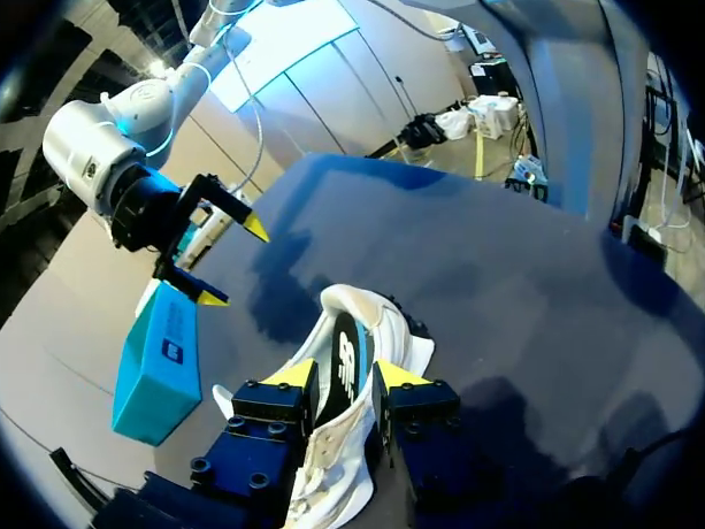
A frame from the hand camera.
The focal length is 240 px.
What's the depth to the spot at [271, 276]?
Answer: 48.4 centimetres.
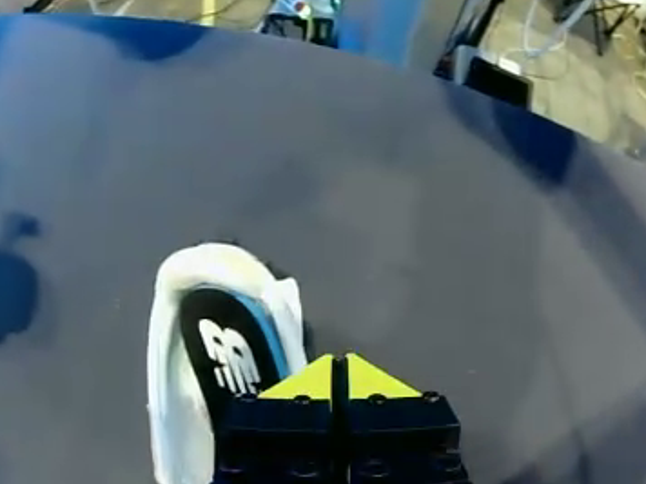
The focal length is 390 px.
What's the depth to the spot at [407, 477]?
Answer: 6.6 centimetres.
